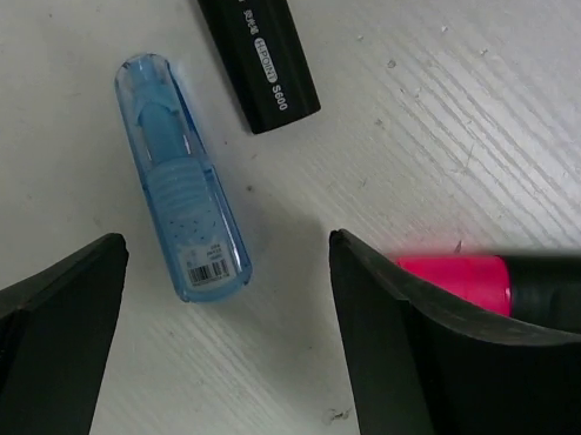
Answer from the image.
Q: Panning which way, left or right, would bring the pink cap at pixel x=478, y=280 through the centre of the view before it exits? Answer in JSON.
A: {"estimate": "right"}
Q: After a vertical flip of this frame, where would the pink cap at pixel x=478, y=280 appear: left or right? Answer in JSON.
A: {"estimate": "right"}
